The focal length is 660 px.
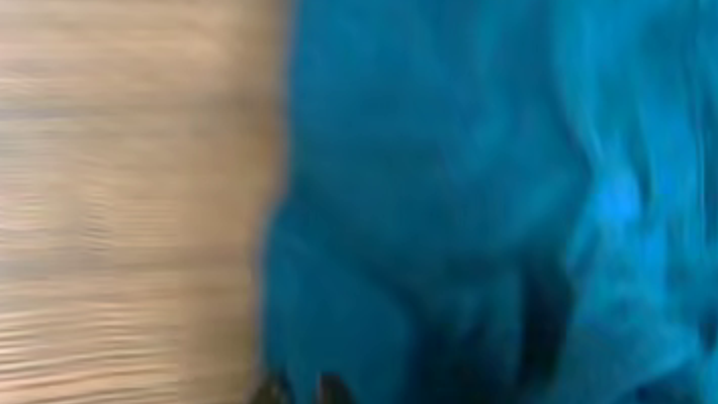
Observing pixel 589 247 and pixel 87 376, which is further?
pixel 589 247

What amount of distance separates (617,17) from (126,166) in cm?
25.6

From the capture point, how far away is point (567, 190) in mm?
323

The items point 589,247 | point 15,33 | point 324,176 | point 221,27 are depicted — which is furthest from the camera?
point 589,247

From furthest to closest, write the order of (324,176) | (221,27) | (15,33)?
(324,176) → (221,27) → (15,33)

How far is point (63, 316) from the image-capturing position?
22.5 cm

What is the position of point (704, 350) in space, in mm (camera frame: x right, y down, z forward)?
(177, 76, 354)

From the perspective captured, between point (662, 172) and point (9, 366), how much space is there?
313 millimetres

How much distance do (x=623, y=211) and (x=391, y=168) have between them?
0.128m

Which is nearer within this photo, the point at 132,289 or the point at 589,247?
the point at 132,289

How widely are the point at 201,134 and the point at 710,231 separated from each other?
0.274 metres

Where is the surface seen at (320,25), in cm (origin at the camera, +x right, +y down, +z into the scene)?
(-1.6, -7.4, 27.2)

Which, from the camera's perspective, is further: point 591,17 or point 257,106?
point 591,17

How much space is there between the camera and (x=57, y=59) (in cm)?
22.2

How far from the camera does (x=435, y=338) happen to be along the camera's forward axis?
0.291m

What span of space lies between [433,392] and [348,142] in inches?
4.49

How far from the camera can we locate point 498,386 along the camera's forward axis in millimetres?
303

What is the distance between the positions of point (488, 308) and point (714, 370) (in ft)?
0.470

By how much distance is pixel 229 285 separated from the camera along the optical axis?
0.251 meters

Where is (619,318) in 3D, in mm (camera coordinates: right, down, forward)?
(124, 55, 326)

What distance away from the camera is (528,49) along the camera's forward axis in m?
0.318

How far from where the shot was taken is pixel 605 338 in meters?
0.322

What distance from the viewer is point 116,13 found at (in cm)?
23.1
